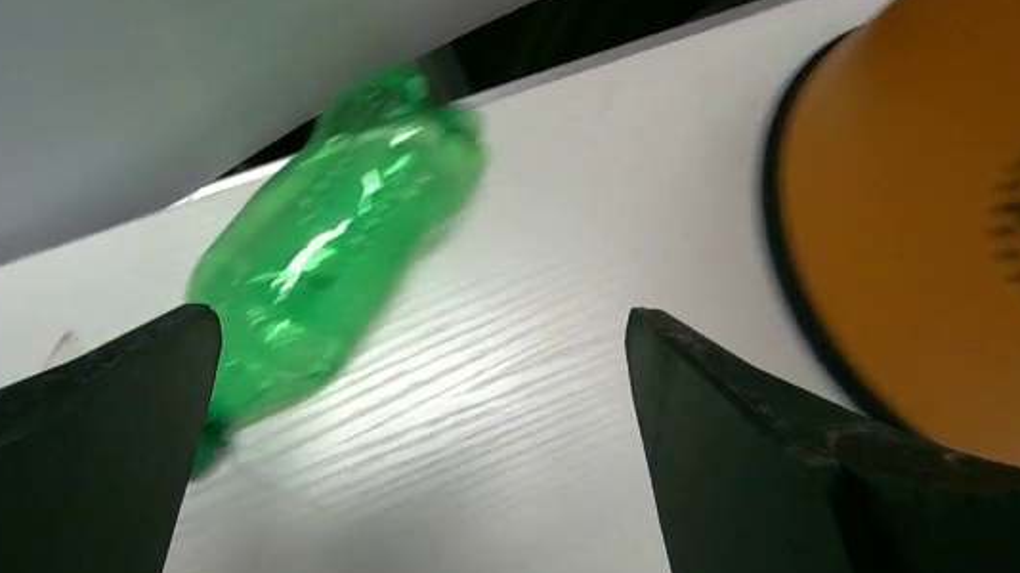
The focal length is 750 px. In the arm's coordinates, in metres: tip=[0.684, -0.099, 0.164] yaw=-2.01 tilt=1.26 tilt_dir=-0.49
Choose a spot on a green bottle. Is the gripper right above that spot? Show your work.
Green bottle: at (297, 279)
Where the gripper would land: (379, 419)
Offset right in the picture ~ -0.031 m
Offset up in the picture ~ 0.041 m
Picture right, in the arm's axes = (cos(yaw), sin(yaw)) = (cos(-2.01), sin(-2.01)) = (-0.425, -0.905)
Picture up, in the arm's axes = (-sin(yaw), cos(yaw)) = (0.905, -0.425)
Move = offset right * picture right + offset up * picture up = -0.031 * (-0.425, -0.905) + 0.041 * (0.905, -0.425) = (0.050, 0.011) m
New position = tip + move = (0.684, -0.099) + (0.050, 0.011) = (0.734, -0.088) m
Length of the move = sqrt(0.050**2 + 0.011**2) = 0.051 m
Lined up (within 0.02 m)? 0.051 >= 0.02, so no
